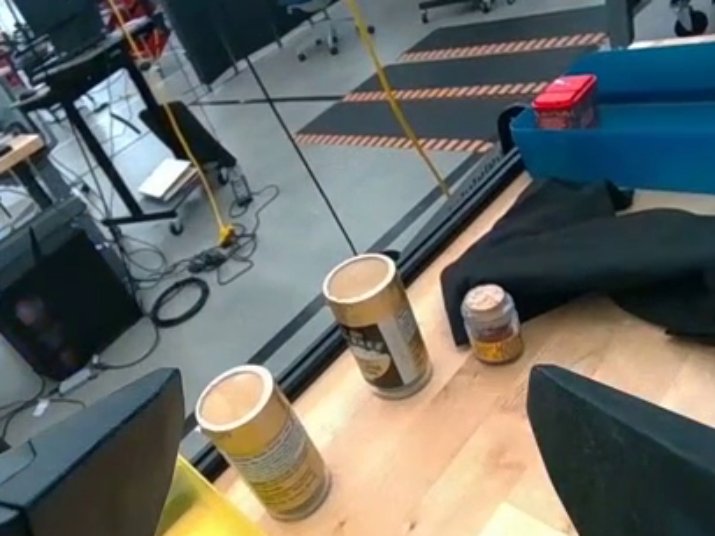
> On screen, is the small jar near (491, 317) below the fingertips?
no
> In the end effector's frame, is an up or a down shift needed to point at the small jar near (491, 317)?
down
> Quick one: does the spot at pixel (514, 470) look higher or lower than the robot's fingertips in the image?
lower
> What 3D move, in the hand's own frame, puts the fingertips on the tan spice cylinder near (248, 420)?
left 4.1 cm; down 14.6 cm; forward 22.1 cm
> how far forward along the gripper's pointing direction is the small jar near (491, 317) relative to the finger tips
31.0 cm
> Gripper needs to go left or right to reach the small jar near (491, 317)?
right
